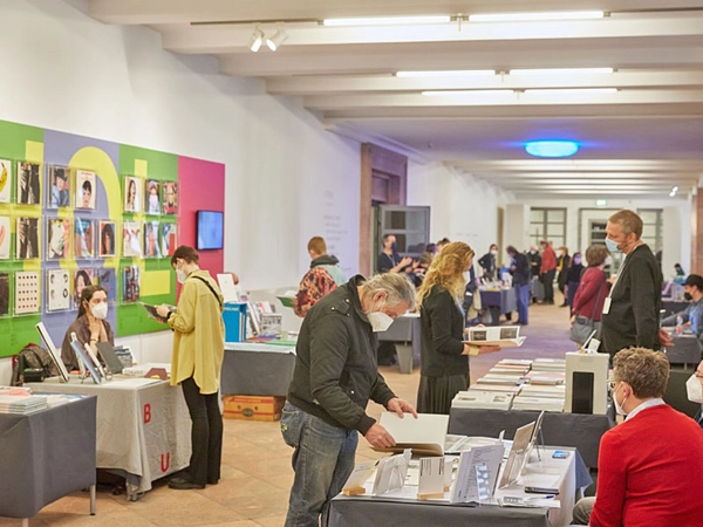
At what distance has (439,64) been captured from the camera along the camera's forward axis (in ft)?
30.0

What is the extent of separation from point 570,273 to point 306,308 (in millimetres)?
12224

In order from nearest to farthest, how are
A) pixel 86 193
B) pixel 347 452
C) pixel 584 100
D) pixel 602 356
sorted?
pixel 347 452 < pixel 602 356 < pixel 86 193 < pixel 584 100

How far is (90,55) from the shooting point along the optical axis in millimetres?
7414

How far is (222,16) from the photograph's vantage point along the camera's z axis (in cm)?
711

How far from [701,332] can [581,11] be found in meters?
4.18

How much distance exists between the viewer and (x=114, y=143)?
25.5ft

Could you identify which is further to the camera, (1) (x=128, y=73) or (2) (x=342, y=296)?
(1) (x=128, y=73)

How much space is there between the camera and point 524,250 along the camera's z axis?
105 feet

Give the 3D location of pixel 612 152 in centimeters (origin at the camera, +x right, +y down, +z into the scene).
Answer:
(468, -199, 1791)

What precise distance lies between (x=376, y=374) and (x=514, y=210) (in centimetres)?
2987

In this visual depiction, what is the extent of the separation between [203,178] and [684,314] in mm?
5503

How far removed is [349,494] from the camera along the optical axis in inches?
133

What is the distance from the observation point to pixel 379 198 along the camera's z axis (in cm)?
1708

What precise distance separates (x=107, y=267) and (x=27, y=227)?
1.12m

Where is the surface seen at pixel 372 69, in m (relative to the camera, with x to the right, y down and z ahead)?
(0.19, -1.78, 9.16)

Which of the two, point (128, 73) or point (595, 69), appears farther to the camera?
point (595, 69)

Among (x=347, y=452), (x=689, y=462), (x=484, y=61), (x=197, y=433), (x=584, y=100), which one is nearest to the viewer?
(x=689, y=462)

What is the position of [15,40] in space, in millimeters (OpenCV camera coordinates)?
(-2176, -1447, 6469)

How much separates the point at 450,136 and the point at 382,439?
12.5m

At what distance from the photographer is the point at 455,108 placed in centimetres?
1224

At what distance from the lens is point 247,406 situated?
864cm
